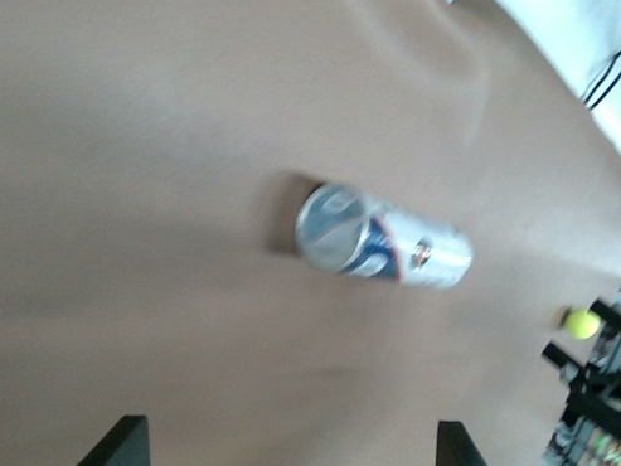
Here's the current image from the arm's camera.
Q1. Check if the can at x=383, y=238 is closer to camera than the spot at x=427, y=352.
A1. Yes.

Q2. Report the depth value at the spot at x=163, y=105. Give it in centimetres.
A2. About 33.1 centimetres.

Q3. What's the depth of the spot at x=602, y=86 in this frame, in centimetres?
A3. About 82.5 centimetres.

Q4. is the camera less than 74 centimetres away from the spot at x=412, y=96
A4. Yes.

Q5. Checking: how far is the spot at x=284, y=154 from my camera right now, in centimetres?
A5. About 41.1 centimetres.

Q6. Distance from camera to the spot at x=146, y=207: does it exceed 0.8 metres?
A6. No.

